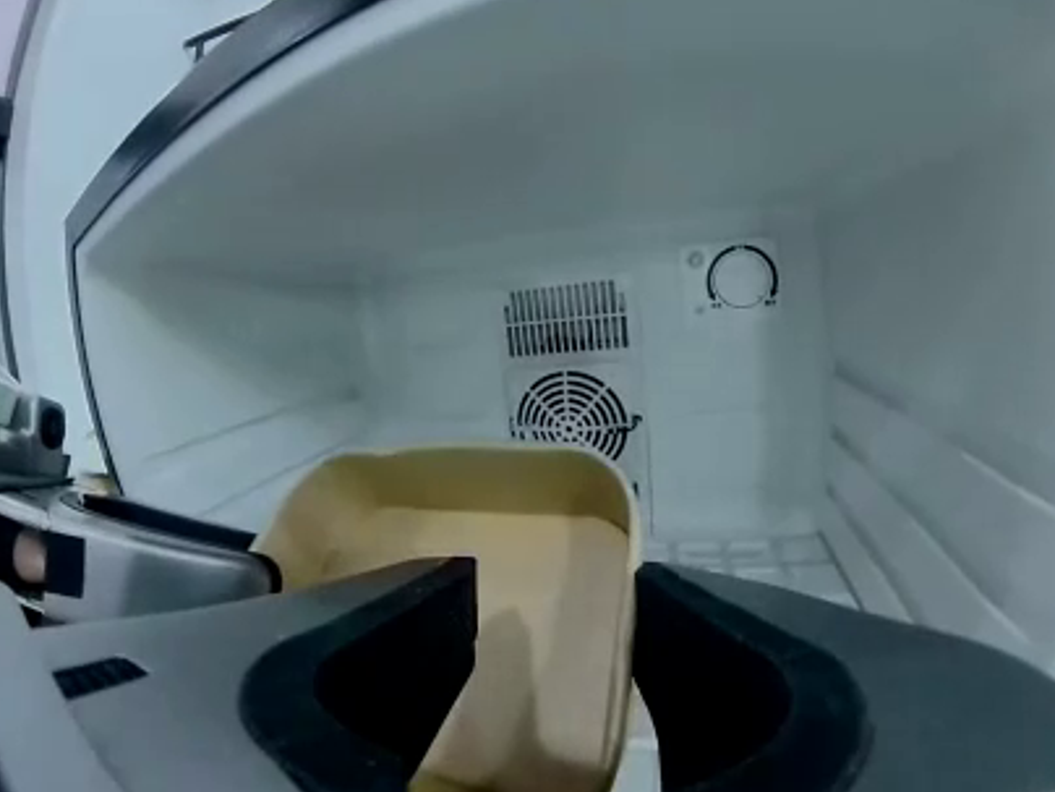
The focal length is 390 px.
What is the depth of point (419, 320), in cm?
30.5
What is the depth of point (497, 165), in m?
0.141
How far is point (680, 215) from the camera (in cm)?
22.9
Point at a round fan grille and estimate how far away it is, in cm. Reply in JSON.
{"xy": [562, 406], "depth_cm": 27.3}
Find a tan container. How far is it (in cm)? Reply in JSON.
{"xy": [547, 636], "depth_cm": 11.3}
